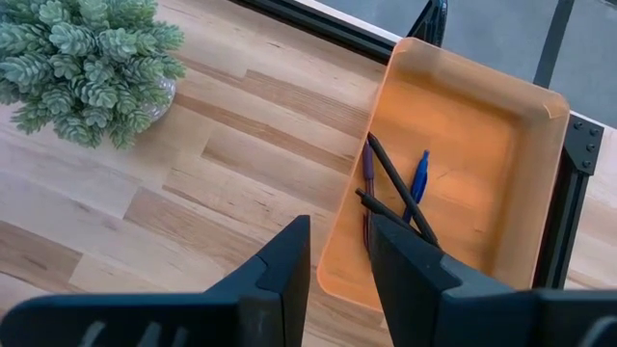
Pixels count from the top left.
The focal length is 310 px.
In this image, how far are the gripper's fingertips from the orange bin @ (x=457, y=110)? Close to 31.8 cm.
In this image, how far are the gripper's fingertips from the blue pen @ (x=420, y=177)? Close to 25.7 cm.
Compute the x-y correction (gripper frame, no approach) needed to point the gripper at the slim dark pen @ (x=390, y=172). The gripper should go 7.0 cm to the right and 6.0 cm down.
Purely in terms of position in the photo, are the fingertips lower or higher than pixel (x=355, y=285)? The fingertips are higher in the photo.
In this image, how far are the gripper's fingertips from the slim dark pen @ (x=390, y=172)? Close to 24.0 cm.
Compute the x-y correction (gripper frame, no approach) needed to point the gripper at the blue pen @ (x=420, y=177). The sideways and vertical offset from the gripper's axis to the blue pen @ (x=420, y=177) is 10.5 cm to the right and 6.8 cm down.
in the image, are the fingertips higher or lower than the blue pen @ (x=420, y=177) In the image, the fingertips appear lower than the blue pen @ (x=420, y=177).
